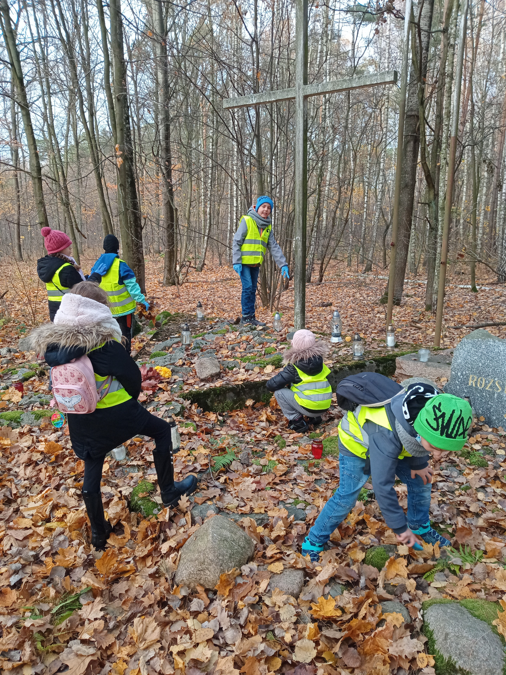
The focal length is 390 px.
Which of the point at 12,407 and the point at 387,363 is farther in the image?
the point at 387,363

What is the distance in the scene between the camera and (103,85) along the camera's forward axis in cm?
1232

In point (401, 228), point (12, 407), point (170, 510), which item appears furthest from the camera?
point (401, 228)

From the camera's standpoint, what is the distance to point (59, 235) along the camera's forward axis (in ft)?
17.1

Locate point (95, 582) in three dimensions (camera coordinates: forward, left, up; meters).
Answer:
(2.72, 1.10, -1.70)

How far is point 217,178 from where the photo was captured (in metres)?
14.8

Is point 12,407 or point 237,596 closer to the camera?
point 237,596

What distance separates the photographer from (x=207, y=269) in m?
19.4

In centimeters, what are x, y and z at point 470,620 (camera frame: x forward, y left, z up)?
(220, -122, -158)

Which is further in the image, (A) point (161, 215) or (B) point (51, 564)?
(A) point (161, 215)

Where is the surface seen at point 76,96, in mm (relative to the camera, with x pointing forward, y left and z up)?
(12500, 5635, 7683)

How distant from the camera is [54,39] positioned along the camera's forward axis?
13258 mm

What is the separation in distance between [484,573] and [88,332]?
10.2 feet

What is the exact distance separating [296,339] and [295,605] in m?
2.64

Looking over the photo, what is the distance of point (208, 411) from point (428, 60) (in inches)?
370

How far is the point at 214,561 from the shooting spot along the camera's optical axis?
8.77 feet

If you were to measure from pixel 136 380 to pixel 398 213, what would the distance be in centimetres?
552

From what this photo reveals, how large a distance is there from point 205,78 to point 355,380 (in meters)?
7.08

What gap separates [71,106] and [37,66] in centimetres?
424

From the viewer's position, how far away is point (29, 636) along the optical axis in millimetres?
2314

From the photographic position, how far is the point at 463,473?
3.93m

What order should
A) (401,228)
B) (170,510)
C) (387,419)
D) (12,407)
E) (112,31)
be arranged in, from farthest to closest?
(401,228)
(112,31)
(12,407)
(170,510)
(387,419)

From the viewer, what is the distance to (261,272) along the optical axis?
9.41 metres
